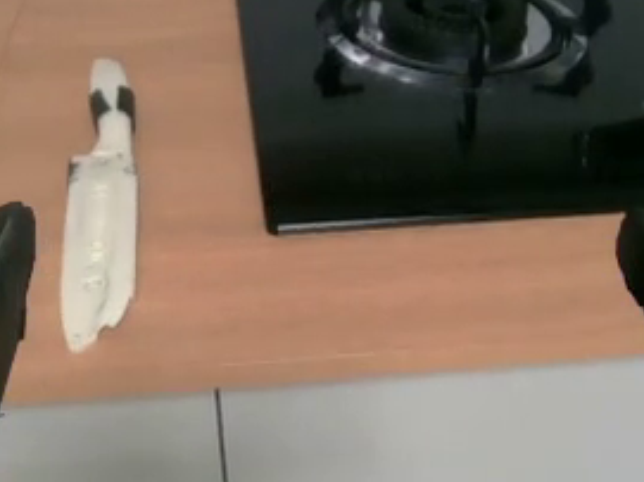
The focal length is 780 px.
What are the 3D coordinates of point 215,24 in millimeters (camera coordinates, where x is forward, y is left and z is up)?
(576, 81, 162)

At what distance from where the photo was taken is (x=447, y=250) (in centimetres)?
41.6

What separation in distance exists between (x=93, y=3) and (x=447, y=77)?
278 mm

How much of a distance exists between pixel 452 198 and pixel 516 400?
120 millimetres

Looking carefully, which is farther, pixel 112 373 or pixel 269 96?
pixel 269 96

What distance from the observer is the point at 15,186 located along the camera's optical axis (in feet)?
1.415

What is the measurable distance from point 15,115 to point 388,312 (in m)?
0.271

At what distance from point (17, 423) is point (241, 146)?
0.205m

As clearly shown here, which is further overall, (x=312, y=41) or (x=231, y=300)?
(x=312, y=41)

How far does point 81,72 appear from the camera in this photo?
0.521m

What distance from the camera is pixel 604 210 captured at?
0.450 metres

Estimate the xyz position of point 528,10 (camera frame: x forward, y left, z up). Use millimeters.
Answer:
(615, -160, 180)

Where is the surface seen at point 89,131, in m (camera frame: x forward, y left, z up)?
(0.472, 0.145, 0.068)

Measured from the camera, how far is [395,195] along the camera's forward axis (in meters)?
0.445

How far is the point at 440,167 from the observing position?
46.8 cm

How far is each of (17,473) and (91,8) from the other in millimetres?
351

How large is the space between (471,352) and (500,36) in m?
0.281

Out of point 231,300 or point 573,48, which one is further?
point 573,48

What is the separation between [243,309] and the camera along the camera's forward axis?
14.98 inches

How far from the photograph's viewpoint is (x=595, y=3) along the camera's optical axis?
2.052 ft

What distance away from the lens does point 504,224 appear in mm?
435
